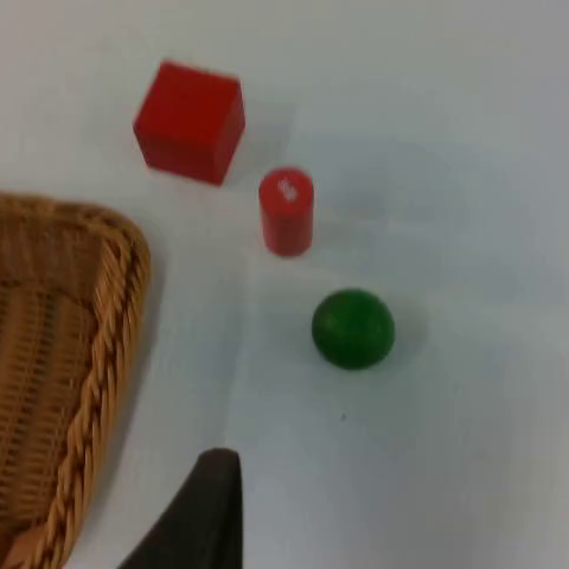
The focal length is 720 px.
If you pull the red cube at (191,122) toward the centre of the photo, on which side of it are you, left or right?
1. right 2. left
1
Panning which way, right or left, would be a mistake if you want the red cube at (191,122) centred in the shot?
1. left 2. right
2
